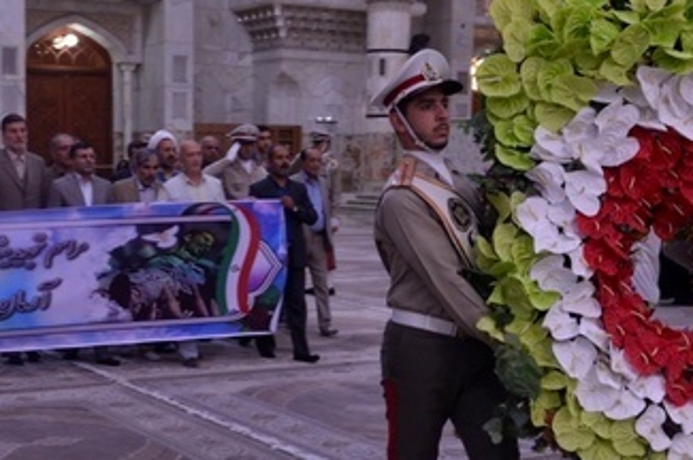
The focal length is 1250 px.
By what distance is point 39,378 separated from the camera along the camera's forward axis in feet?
24.0

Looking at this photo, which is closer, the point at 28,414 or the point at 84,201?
the point at 28,414

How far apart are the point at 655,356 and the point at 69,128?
16981 millimetres

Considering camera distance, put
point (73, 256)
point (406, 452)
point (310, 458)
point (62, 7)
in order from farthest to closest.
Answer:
1. point (62, 7)
2. point (73, 256)
3. point (310, 458)
4. point (406, 452)

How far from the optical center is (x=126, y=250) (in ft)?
25.8

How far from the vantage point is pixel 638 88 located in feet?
11.7

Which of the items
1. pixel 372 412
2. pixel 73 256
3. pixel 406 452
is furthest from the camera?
pixel 73 256

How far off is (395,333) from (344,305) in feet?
24.8

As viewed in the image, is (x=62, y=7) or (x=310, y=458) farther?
(x=62, y=7)

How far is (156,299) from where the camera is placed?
7.96m

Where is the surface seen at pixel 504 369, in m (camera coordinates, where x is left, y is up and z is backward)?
(-0.40, -0.36, -3.24)

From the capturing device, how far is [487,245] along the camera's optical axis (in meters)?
3.39

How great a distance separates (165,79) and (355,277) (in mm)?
6939

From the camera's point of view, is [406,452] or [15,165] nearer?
[406,452]

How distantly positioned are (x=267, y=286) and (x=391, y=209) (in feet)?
16.1

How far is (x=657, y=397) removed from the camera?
11.3 feet

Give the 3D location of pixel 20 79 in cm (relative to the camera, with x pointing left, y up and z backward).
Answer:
(472, 218, -1783)

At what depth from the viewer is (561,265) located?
132 inches

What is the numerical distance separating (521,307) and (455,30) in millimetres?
19510

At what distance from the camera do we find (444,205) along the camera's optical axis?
341 cm

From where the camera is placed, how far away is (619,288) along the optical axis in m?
3.47

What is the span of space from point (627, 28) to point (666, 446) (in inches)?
44.6

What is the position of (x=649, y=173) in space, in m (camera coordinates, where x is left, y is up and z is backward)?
(-0.84, 0.16, -3.57)
